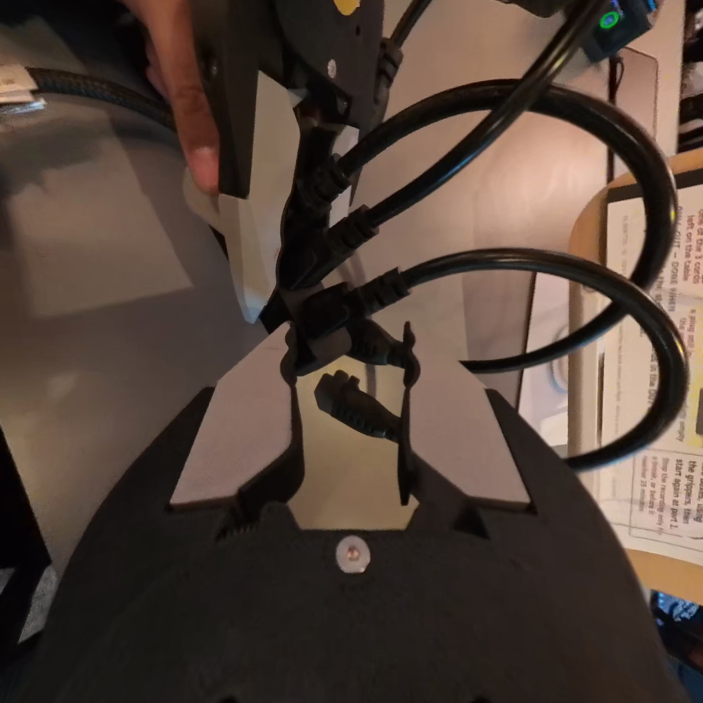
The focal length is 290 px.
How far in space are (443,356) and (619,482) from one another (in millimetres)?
255

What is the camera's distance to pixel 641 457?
233 mm

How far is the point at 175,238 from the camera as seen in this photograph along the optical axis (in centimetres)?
18.3

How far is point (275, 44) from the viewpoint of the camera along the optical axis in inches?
4.00

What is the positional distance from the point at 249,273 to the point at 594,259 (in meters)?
0.25

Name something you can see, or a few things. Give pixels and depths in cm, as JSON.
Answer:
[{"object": "desk", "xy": [95, 342], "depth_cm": 17.2}]

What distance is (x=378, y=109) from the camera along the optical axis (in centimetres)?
18.3

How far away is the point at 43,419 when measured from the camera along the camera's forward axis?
16.6 cm

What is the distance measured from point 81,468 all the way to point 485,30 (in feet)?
1.51

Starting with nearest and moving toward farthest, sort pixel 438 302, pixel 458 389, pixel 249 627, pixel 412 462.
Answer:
pixel 249 627, pixel 412 462, pixel 458 389, pixel 438 302

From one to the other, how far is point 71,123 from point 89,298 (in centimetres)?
9.2

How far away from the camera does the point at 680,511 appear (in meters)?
0.23

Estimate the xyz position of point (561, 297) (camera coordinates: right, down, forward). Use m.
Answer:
(0.244, -0.063, 0.343)

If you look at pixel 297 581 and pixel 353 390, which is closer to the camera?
pixel 297 581

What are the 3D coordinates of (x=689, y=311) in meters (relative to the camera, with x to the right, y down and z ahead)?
(0.232, -0.028, 0.202)

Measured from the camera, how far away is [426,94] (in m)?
0.24

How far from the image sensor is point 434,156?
256 millimetres
